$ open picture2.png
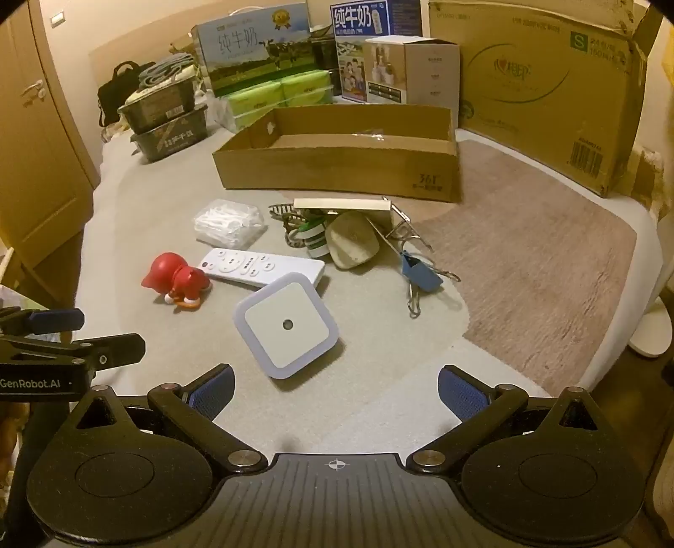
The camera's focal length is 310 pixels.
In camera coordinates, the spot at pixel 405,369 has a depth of 22.7 centimeters.
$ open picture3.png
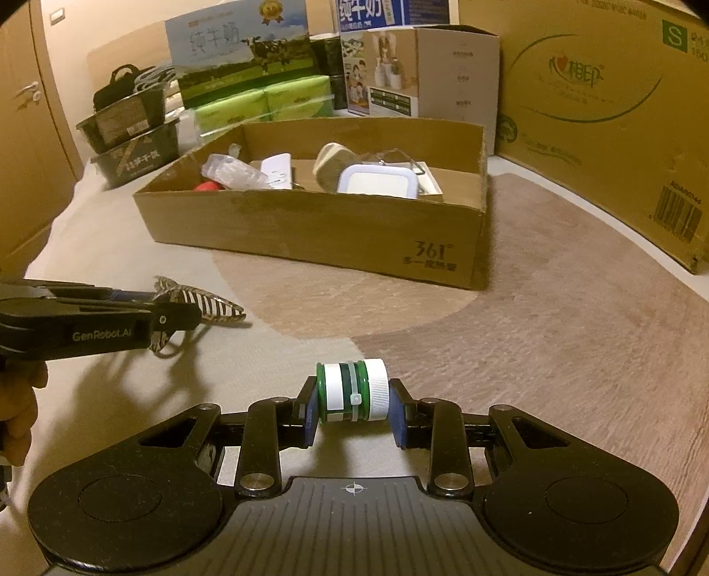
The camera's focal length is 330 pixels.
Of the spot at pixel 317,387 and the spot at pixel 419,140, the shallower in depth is the spot at pixel 317,387.
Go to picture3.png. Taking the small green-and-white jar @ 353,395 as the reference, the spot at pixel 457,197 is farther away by 18.9 centimeters.
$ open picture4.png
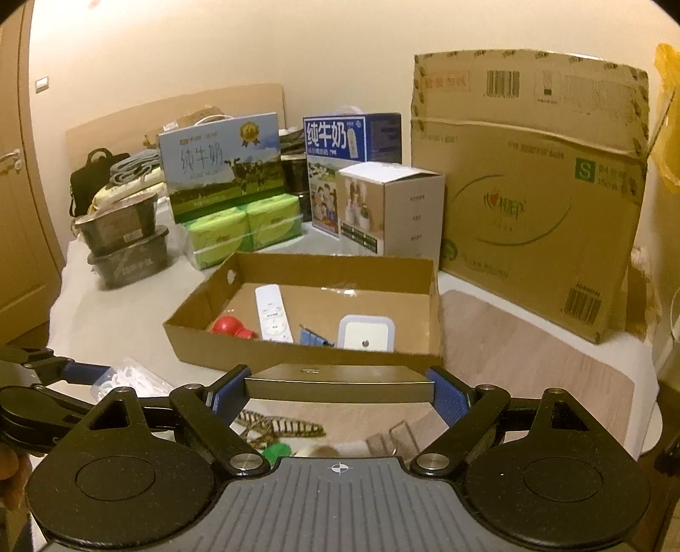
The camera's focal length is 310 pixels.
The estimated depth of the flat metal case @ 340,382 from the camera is 11.7 centimeters.
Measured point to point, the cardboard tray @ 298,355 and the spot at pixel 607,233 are 41.1 centimeters apart.
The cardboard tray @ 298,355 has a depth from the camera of 32.2 centimeters.
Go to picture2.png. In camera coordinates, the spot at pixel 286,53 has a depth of 59.8 centimeters.
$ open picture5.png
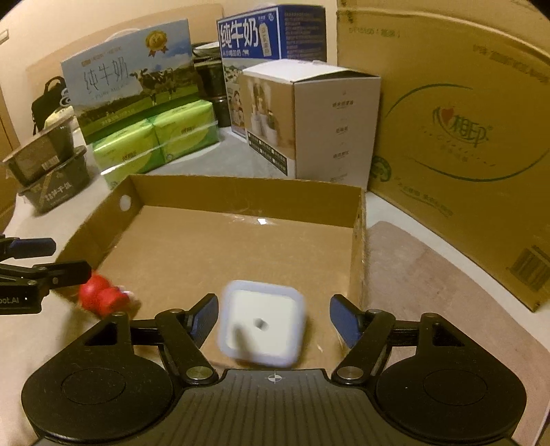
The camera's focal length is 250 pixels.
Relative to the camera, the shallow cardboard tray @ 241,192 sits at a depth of 31.5 centimeters.
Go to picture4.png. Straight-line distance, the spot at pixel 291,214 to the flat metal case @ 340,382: 62.3 centimeters.
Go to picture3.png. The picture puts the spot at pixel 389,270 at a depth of 23.8 centimeters.
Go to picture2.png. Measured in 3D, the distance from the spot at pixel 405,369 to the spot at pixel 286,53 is 75.5 centimeters.
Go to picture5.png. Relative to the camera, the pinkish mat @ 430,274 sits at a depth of 25.8 centimeters.
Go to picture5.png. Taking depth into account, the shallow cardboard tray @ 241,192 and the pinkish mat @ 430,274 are 25.0 centimeters apart.
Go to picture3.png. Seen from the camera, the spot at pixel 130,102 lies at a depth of 42.1 centimeters.
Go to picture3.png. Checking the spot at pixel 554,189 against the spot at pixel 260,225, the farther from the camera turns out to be the spot at pixel 554,189.
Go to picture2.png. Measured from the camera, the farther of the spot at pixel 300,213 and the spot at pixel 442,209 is the spot at pixel 442,209.
